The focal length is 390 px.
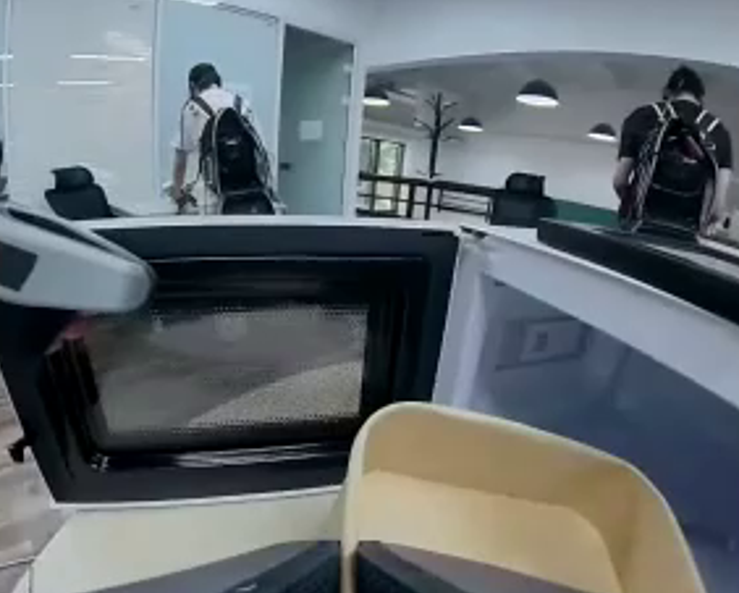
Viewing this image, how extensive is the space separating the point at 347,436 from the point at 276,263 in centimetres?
17.4

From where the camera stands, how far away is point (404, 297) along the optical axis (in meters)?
0.301

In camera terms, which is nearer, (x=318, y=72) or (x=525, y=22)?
(x=525, y=22)

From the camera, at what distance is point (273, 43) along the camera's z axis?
3.186 m

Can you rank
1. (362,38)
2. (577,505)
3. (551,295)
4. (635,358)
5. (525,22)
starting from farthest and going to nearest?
(362,38) > (525,22) > (635,358) > (551,295) > (577,505)

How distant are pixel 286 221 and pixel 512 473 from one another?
0.646ft

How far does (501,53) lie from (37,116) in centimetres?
358.3

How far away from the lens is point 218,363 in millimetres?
275

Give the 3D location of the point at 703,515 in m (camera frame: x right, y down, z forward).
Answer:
(0.312, 0.192, 0.267)

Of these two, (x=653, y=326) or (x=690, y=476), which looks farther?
(x=690, y=476)

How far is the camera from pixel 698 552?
0.773 feet

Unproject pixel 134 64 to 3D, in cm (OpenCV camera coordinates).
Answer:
(-174.0, -180.0, 255.6)

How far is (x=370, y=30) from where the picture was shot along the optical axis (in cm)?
378.2

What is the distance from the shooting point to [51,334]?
18.9 cm

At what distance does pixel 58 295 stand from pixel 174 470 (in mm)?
190

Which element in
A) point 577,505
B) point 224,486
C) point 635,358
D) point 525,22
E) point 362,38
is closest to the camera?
point 577,505

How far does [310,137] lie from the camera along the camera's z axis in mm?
4208

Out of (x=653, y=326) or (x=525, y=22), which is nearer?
(x=653, y=326)

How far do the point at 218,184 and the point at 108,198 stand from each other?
1.389m

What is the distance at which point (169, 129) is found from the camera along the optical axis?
288.8 centimetres

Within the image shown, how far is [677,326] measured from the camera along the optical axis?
15.1 cm

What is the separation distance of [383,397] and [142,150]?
330.1cm

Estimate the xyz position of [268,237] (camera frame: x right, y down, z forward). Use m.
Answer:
(-0.064, -0.038, 0.246)
